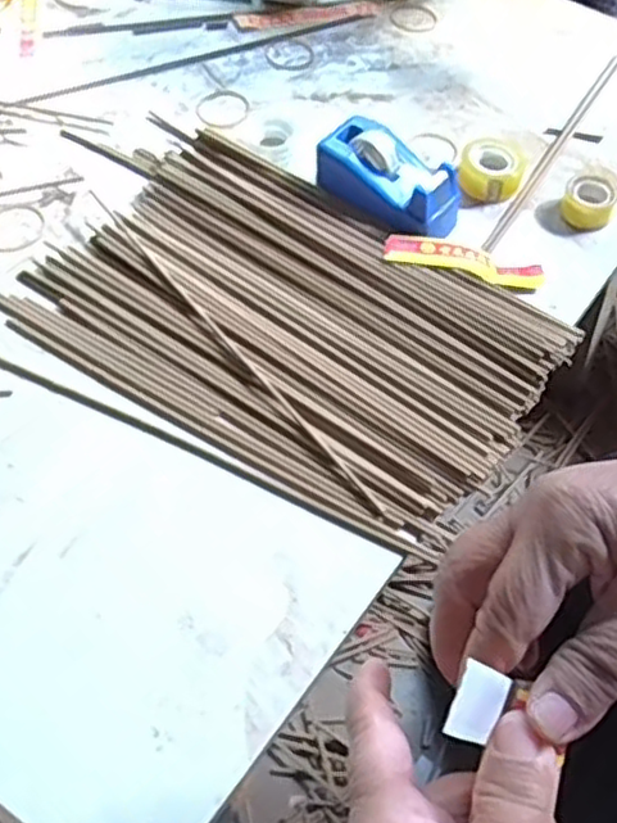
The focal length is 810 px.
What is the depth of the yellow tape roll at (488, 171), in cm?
62.2
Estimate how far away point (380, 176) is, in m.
0.554
